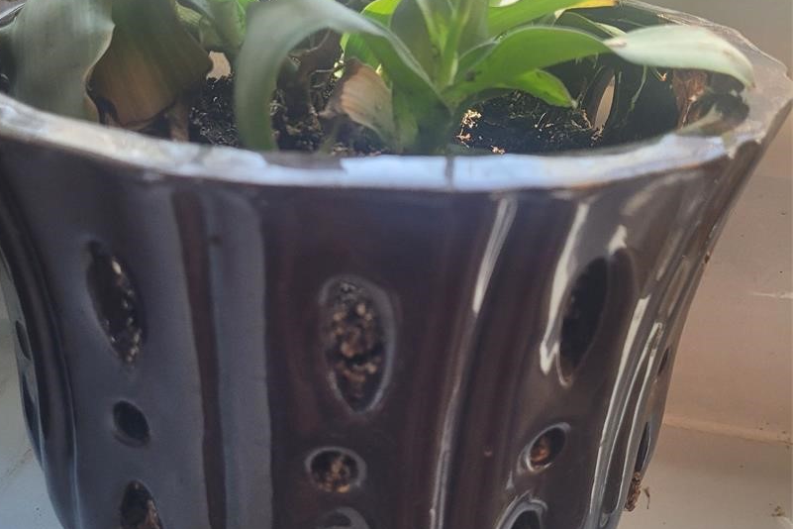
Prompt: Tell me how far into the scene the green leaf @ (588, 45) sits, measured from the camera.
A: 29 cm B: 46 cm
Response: A

